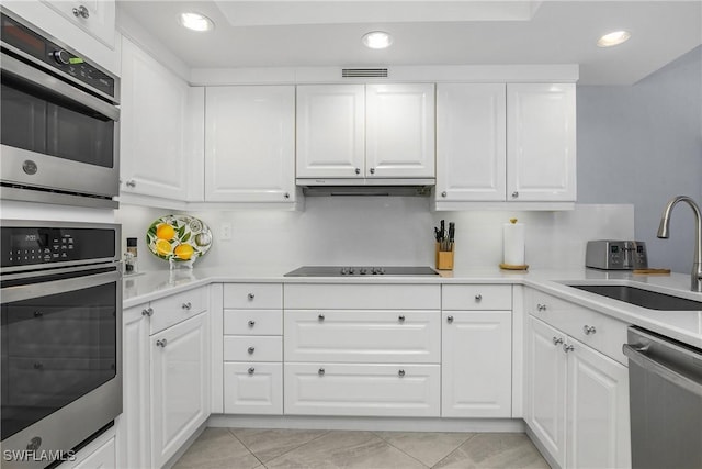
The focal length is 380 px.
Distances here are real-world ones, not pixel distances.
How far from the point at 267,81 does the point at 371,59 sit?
67 cm

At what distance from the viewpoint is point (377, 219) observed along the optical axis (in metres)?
2.71

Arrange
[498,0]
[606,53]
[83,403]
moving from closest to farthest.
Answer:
1. [83,403]
2. [498,0]
3. [606,53]

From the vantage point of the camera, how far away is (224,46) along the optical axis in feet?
7.05

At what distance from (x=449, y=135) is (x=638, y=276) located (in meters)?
1.33

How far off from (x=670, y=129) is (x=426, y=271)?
6.60ft

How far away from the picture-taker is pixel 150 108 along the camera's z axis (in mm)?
2037

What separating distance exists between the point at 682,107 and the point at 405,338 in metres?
2.53

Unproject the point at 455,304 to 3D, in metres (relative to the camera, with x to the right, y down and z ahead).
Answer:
(0.58, 0.39, 2.12)

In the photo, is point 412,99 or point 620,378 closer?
point 620,378

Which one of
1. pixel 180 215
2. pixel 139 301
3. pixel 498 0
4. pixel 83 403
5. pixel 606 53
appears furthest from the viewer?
pixel 180 215

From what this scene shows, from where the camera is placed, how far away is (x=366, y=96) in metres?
2.38

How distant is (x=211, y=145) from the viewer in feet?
8.04

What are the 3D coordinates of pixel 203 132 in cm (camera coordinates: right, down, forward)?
(-95, -66, 245)

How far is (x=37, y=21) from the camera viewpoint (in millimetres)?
918

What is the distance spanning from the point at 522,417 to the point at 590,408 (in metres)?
0.78

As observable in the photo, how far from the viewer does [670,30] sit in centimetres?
193

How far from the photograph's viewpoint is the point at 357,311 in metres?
2.15

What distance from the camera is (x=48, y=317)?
940mm

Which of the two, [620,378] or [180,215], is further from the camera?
[180,215]

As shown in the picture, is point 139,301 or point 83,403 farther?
point 139,301

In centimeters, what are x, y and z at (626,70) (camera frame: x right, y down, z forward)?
(174, -103, 239)

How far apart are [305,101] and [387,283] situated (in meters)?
1.25
